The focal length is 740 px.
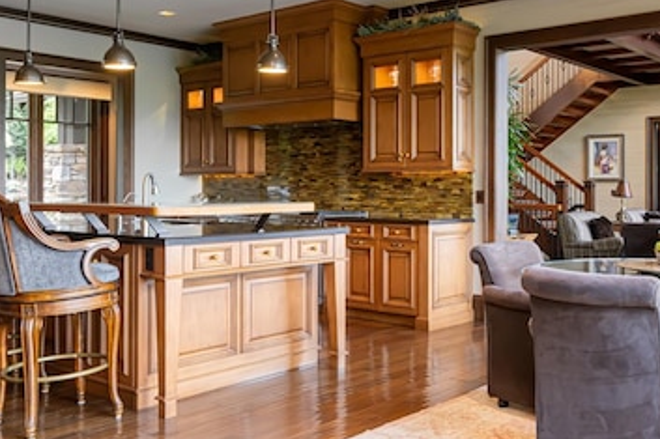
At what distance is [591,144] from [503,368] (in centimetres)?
942

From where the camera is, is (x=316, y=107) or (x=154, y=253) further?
(x=316, y=107)

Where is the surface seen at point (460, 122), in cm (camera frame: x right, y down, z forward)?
(115, -85, 641)

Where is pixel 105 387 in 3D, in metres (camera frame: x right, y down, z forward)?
(-1.23, 0.93, 4.35)

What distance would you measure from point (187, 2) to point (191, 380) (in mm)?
4046

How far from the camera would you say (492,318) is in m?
3.92

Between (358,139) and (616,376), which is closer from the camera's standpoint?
(616,376)

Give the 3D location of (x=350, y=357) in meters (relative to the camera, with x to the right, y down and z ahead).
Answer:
(0.15, 0.96, 5.19)

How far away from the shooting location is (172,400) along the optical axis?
3985 millimetres

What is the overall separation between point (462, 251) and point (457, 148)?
0.92m

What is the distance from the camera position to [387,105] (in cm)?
681

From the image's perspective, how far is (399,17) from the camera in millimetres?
7018

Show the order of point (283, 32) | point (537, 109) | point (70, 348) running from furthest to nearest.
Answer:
point (537, 109)
point (283, 32)
point (70, 348)

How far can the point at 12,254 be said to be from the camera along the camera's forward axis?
3704mm

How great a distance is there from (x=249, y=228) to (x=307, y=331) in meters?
0.82

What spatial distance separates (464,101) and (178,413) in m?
3.74

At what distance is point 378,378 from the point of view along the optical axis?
4622 millimetres

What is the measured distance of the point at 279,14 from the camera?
284 inches

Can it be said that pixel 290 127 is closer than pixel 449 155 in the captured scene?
No

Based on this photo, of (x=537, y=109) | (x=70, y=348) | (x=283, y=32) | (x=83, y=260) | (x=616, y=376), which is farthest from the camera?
(x=537, y=109)

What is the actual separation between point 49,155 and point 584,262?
600 cm

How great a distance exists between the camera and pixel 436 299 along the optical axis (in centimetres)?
623

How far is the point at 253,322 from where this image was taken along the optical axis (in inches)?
186
